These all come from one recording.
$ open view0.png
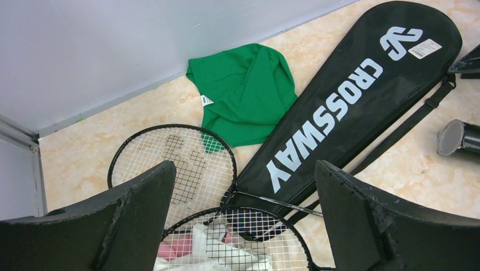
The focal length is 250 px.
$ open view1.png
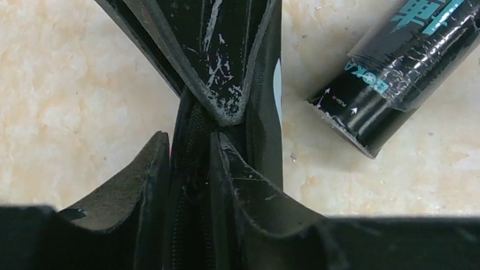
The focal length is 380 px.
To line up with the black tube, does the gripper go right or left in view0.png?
right

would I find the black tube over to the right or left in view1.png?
right

